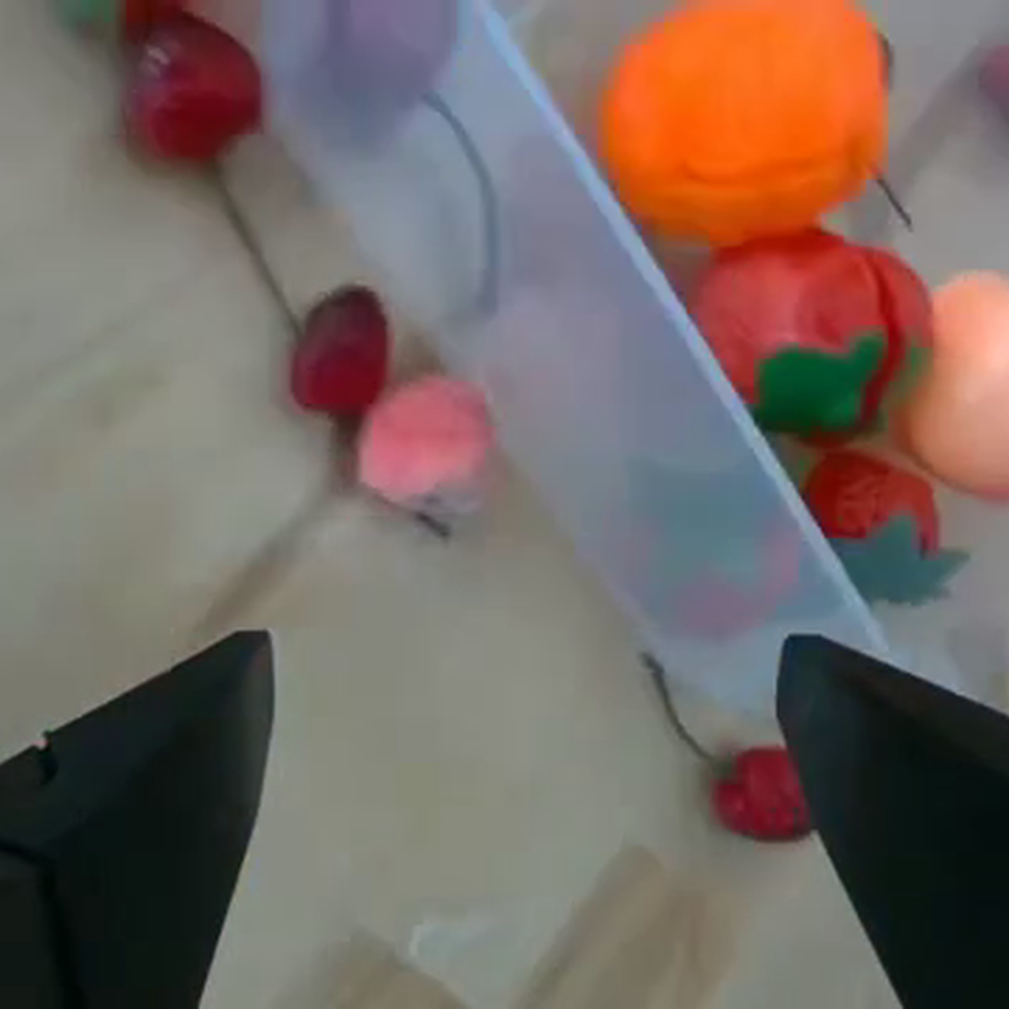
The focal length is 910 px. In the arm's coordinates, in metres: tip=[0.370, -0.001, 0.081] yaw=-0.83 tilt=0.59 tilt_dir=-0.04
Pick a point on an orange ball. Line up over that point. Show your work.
Orange ball: at (749, 116)
Going straight down, the gripper lands at: (341, 632)
Error right in the image ≈ 0.055 m
Error up in the image ≈ 0.090 m
Image right, in the arm's axes = (cos(yaw), sin(yaw)) = (cos(-0.83), sin(-0.83)) = (0.675, -0.738)
Image up, in the arm's axes = (-sin(yaw), cos(yaw)) = (0.738, 0.675)
Move = error right * image right + error up * image up = 0.055 * (0.675, -0.738) + 0.090 * (0.738, 0.675) = (0.104, 0.020) m
Target = tip + move = (0.370, -0.001) + (0.104, 0.020) = (0.474, 0.019) m
Distance to move = sqrt(0.104^2 + 0.020^2) = 0.106 m
Already lined up (within 0.02 m)? 0.106 >= 0.02, so no
